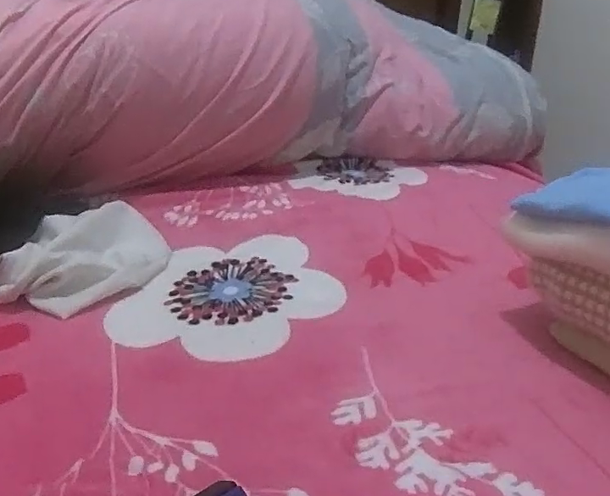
Seen from the camera, pixel (9, 176) lies at a depth of 75.8 cm.
In camera coordinates, pixel (546, 398) has a depth of 48.0 cm.
Pixel (453, 47) appears at a camera distance of 117.3 cm.
The segment joining pixel (75, 147) and pixel (17, 64) has a length of 13.9 cm.
Between pixel (532, 205) and pixel (372, 247), the one that comes first in depth is pixel (532, 205).
The estimated distance from pixel (532, 205) to pixel (372, 247) is 25.0 cm.
Pixel (75, 147) is at a depth of 78.6 cm.
